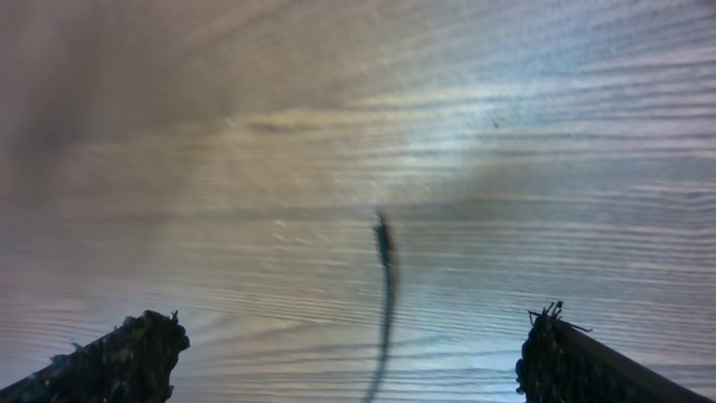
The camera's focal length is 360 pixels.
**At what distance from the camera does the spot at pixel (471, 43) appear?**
It's roughly 22.0 centimeters from the lens.

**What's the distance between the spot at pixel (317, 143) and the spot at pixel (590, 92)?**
About 17.2 centimeters.

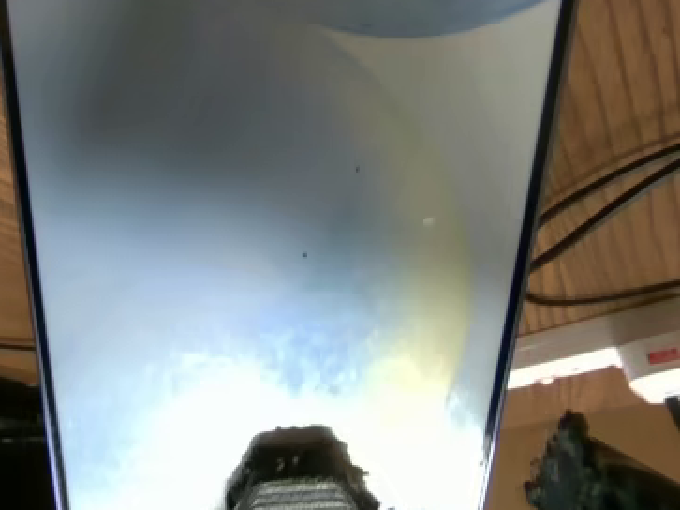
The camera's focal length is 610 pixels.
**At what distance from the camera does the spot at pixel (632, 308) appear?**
It's roughly 45.3 centimeters from the lens.

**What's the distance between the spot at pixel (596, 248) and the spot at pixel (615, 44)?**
About 16.6 centimeters.

